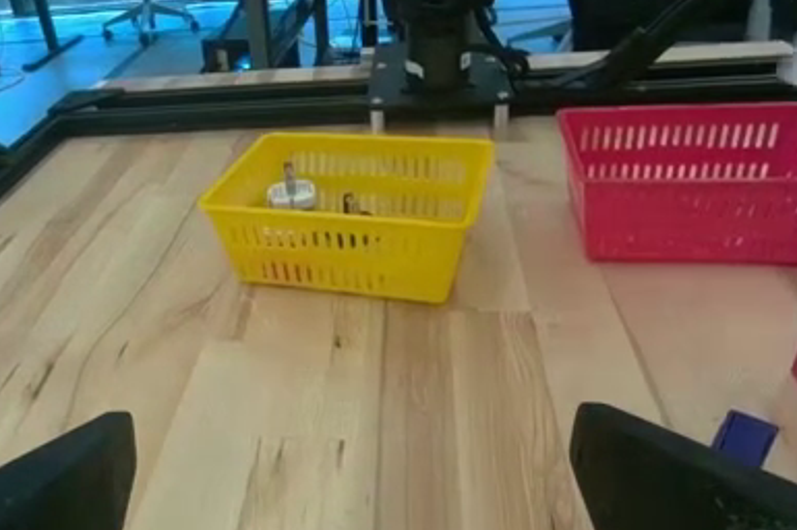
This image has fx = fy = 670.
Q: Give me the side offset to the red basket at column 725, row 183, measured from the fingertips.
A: Close to 20.7cm to the right.
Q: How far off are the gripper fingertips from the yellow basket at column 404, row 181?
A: Estimated at 34.9cm.
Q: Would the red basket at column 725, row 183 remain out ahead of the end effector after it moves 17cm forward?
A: Yes.
